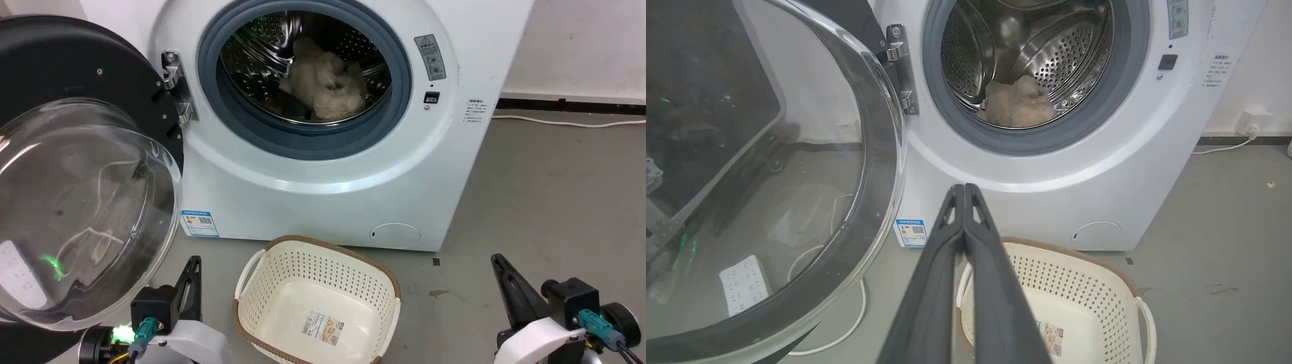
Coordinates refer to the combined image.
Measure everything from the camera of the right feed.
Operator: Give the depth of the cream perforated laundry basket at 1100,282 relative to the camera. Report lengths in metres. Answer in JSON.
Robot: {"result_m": 0.490}
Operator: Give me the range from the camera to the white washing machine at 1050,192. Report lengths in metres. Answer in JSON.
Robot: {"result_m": 0.517}
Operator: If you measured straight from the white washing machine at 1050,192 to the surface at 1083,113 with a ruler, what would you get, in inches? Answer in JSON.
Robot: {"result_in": 6.7}
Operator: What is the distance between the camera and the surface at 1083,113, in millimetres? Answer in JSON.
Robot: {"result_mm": 449}
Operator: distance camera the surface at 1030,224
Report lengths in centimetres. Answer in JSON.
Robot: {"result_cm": 58.5}
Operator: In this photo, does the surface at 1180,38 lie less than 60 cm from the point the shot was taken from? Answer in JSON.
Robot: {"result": true}
